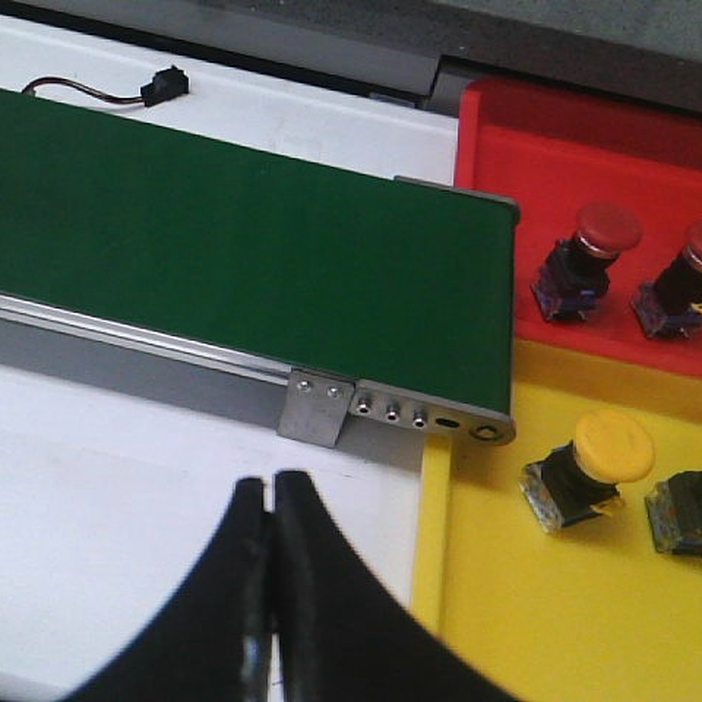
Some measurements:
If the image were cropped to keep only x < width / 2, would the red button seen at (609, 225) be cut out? yes
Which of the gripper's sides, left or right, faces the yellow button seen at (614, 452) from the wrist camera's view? right
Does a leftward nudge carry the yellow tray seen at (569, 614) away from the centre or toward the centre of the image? toward the centre
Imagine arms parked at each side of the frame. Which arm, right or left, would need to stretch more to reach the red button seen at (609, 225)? left
